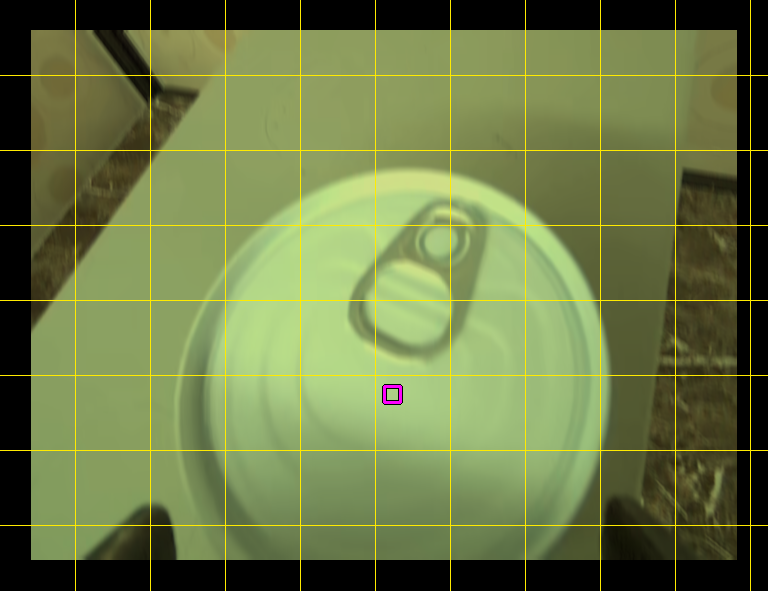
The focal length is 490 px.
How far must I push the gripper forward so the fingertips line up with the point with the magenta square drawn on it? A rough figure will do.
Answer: 2 in.
